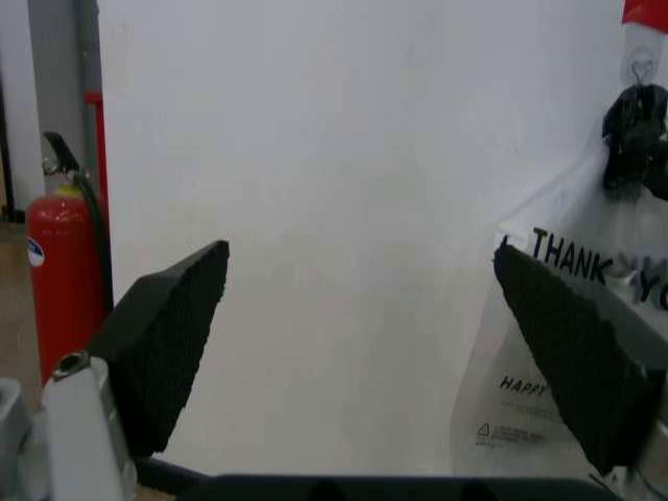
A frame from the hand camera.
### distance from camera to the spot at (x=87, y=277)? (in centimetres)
roughly 61.3 centimetres

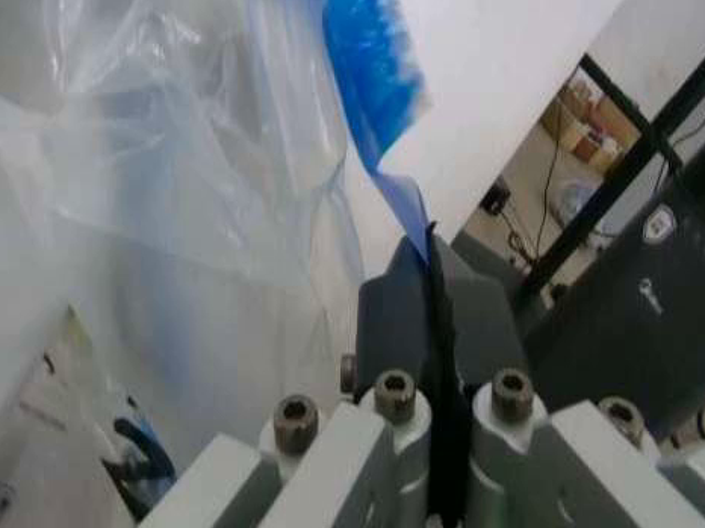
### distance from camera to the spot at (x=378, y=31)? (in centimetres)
roughly 14.7 centimetres

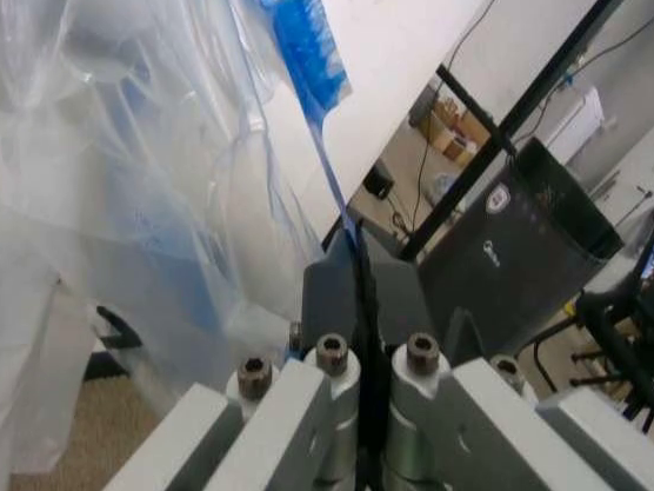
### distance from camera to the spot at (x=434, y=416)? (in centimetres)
roughly 7.9 centimetres

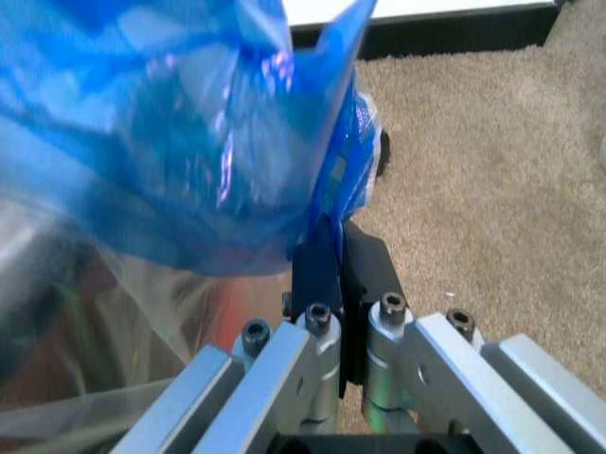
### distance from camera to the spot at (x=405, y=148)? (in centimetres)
roughly 40.6 centimetres

